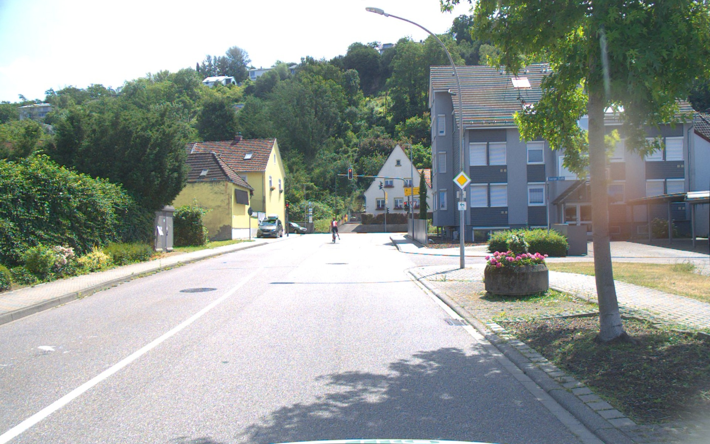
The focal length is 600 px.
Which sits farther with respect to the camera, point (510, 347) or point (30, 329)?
point (30, 329)

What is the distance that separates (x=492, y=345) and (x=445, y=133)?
3788 cm

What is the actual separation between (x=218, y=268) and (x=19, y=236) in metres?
6.73

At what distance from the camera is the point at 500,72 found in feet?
27.2

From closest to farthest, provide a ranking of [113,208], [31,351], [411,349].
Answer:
[411,349] < [31,351] < [113,208]

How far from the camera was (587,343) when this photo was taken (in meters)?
6.68

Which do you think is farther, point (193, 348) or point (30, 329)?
point (30, 329)

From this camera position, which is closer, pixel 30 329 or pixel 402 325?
pixel 402 325

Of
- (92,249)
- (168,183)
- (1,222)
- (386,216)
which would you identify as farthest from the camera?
(386,216)

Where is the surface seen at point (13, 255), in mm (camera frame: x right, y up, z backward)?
(-9093, -936, -15610)

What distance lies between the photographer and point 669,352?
605 cm

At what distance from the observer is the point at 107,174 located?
79.4 ft

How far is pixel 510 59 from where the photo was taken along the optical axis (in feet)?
26.3

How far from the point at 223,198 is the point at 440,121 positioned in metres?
18.3

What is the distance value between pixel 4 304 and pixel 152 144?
1394 cm

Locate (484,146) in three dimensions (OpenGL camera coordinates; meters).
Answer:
(8.25, 4.58, -39.82)

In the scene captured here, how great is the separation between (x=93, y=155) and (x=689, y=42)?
22.7 metres

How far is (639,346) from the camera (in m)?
6.35

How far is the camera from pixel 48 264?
1554 centimetres

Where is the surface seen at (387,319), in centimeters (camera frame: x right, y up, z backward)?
(41, -149, -926)

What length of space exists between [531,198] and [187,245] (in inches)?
871

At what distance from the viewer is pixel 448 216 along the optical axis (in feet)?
145

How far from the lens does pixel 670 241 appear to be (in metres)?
31.3
